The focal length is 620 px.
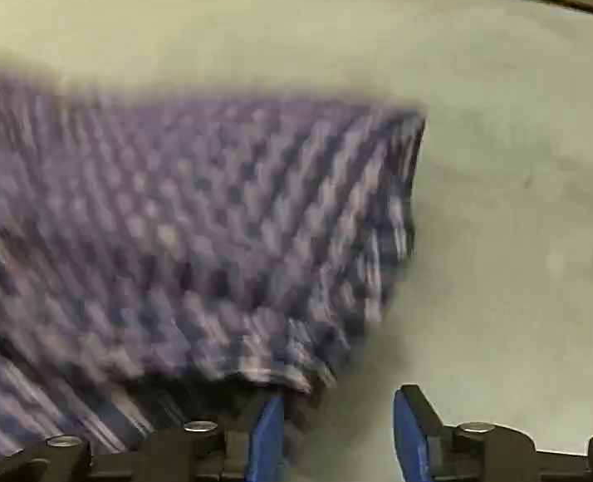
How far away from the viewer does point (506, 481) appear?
0.079 m

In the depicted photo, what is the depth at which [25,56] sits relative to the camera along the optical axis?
19.29 inches

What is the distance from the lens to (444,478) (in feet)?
0.292

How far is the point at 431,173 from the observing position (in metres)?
0.280

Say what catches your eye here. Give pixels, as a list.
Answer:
- shirt (125, 234)
